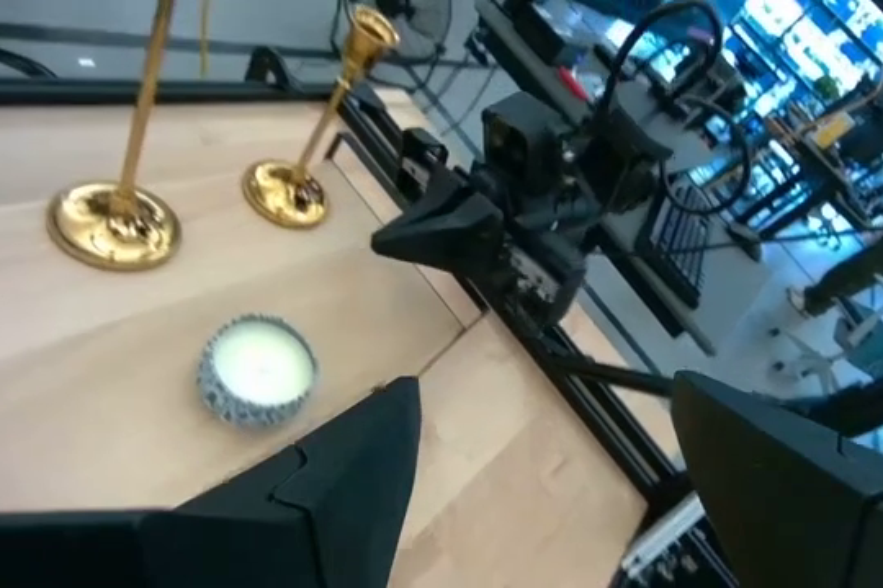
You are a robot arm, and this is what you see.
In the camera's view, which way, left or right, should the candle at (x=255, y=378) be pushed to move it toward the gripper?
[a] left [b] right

b

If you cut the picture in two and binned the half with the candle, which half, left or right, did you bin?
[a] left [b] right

a

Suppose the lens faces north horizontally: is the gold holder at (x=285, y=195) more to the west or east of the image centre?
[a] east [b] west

b

